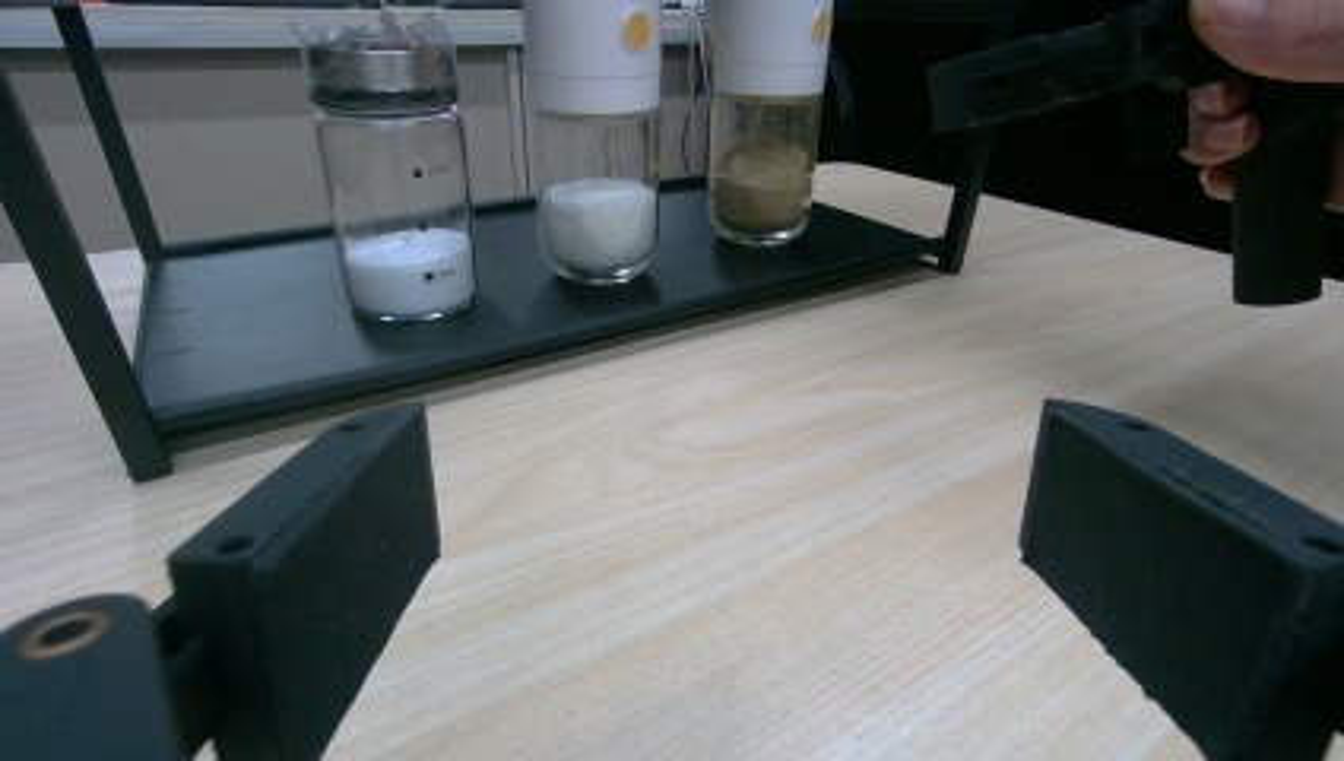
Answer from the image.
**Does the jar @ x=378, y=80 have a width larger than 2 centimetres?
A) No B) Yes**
B

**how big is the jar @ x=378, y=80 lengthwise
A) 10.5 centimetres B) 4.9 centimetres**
A

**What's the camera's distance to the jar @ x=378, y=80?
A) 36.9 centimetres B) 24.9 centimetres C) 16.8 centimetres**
B

